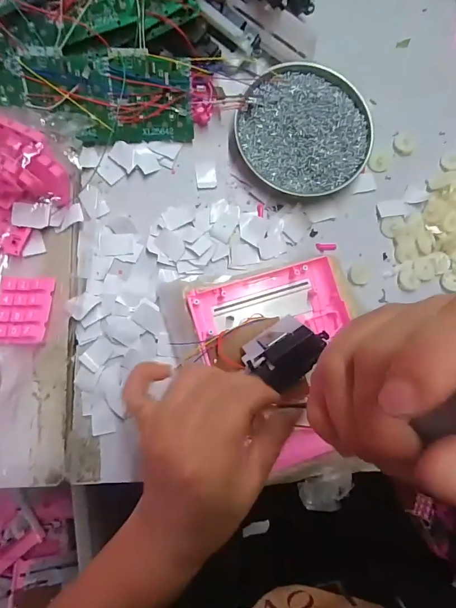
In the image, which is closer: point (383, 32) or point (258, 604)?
point (258, 604)

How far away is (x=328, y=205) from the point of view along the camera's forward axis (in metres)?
0.376

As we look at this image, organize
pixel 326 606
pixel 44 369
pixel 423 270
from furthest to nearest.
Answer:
pixel 423 270, pixel 44 369, pixel 326 606

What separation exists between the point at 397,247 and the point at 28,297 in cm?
35.9

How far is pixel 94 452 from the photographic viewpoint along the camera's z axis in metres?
0.334

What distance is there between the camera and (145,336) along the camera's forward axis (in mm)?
345

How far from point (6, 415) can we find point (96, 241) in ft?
0.572

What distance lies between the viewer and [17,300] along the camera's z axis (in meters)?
0.317

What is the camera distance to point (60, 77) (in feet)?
1.056

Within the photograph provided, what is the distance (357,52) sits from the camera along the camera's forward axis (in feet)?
1.301

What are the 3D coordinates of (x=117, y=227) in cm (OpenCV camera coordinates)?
(-10.8, -7.5, 35.4)

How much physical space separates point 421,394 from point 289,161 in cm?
31.2

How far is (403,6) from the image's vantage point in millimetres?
406

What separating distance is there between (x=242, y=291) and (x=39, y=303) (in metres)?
0.178

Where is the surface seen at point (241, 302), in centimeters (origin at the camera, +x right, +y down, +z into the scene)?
(1.2, -0.1, 33.2)

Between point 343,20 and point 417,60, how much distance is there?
9.1 centimetres

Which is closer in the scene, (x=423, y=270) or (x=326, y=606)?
(x=326, y=606)

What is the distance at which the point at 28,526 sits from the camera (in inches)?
23.37

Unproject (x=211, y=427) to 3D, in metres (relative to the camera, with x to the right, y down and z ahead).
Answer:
(-0.009, 0.070, 0.205)

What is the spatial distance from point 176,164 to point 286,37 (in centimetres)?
16.5

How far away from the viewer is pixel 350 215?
37.9cm

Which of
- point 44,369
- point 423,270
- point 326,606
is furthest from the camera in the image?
point 423,270

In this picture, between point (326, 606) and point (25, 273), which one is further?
point (25, 273)
